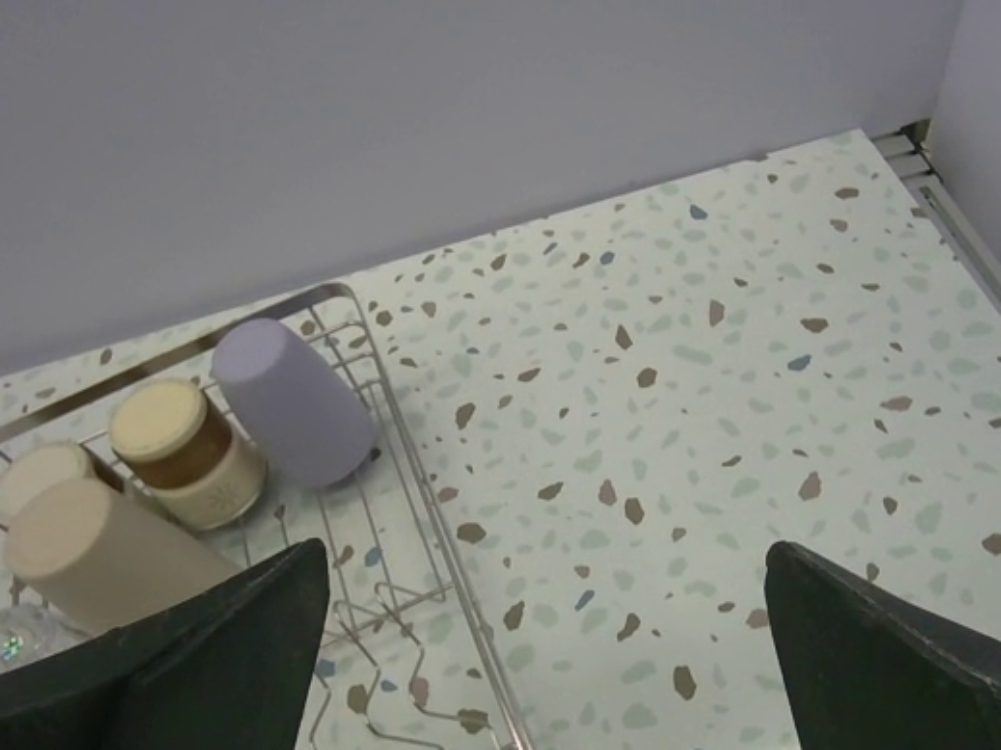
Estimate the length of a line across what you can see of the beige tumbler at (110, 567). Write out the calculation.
Physical size: about 6.6 cm
Edges: (76, 619), (147, 511)
Apparent size = sqrt((147 - 76)^2 + (619 - 511)^2) = 129 px
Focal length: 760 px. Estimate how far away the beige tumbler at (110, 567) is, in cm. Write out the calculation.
Distance from the camera = focal length * physical size / apparent size = 760 * 6.6 / 129 = 38.9 cm
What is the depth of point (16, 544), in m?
0.39
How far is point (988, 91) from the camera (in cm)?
58.5
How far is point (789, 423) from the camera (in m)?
0.52
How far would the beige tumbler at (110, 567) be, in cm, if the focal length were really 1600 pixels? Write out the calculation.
Distance from the camera = focal length * physical size / apparent size = 1600 * 6.6 / 129 = 81.9 cm
